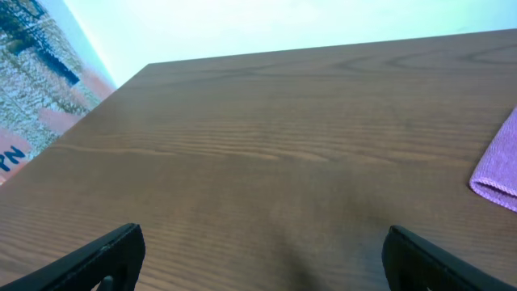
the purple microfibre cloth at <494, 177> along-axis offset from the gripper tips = 14 cm
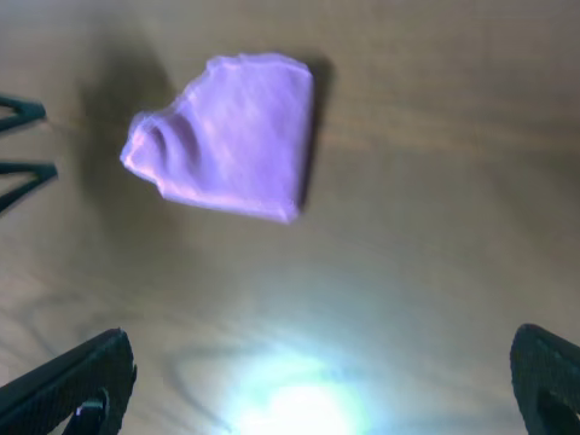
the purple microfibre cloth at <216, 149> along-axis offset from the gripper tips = 26 cm
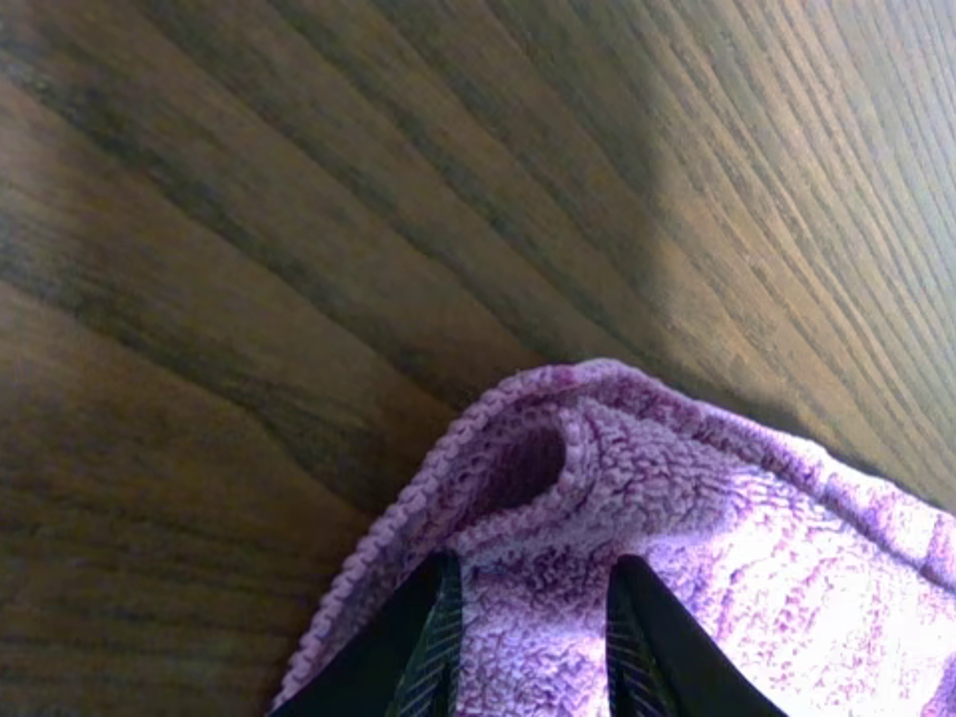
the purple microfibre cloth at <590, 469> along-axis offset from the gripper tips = 1 cm
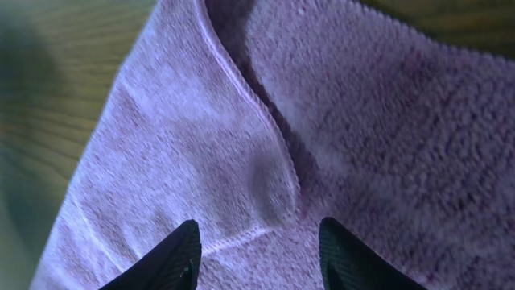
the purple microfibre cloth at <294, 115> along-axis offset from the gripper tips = 3 cm
